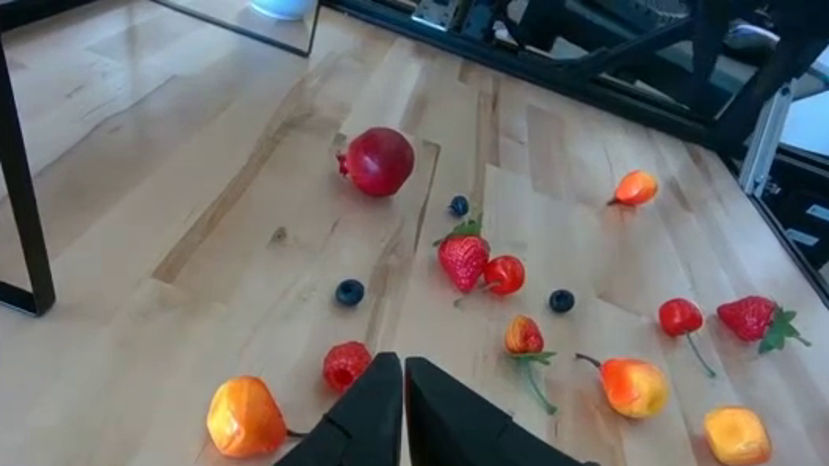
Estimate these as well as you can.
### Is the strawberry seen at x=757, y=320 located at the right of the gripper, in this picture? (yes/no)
yes

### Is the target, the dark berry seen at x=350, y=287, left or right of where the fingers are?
Pretty sure it's left.

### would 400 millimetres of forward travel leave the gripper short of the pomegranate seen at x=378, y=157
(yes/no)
no

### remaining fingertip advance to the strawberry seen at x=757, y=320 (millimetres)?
238 millimetres in the pointing direction.

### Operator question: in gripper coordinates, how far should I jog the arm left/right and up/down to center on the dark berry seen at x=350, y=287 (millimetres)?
Go 15 millimetres to the left and 45 millimetres down.

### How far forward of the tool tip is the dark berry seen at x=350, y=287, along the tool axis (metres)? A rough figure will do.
That'd be 0.18 metres.

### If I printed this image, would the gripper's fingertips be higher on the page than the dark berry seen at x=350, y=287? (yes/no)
No.

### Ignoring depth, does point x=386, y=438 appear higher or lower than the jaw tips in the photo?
Point x=386, y=438 is lower in the photo.

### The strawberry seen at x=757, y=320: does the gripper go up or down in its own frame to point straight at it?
Move the gripper down.

